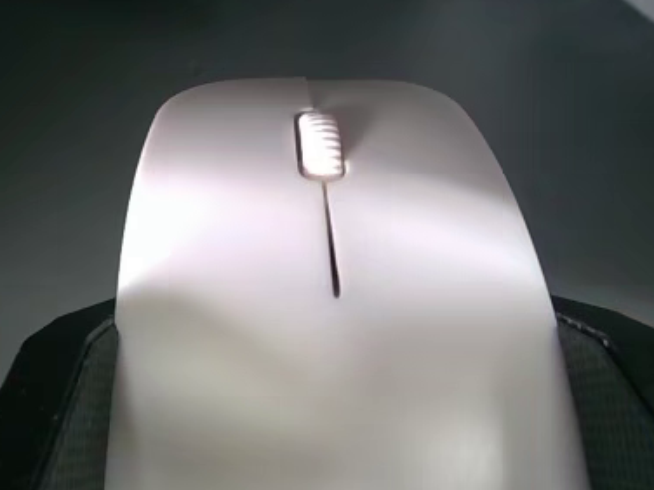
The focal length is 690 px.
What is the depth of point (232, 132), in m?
0.098
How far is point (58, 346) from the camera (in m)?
0.076
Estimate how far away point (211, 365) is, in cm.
7.6
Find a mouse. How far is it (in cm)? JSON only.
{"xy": [347, 487], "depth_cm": 7.1}
